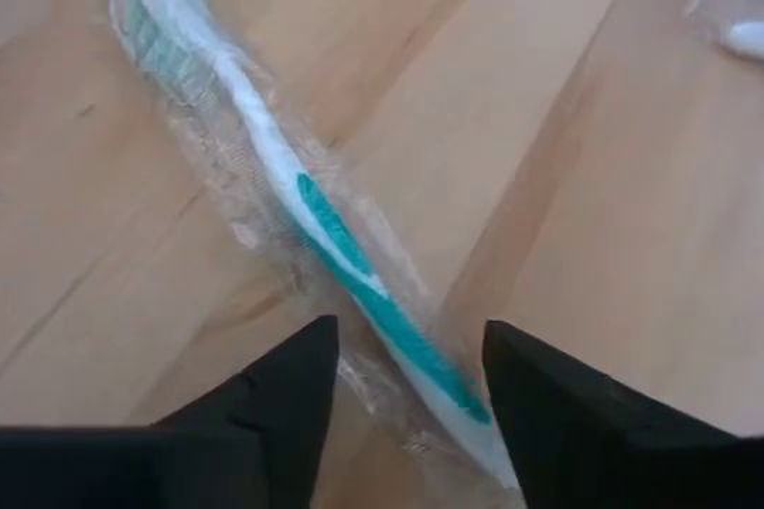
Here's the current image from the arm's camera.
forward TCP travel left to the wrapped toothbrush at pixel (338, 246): 0.6 centimetres
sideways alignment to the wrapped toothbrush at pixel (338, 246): Left by 1.9 centimetres
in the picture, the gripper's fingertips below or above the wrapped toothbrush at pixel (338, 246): Below
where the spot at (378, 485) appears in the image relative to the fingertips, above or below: Below
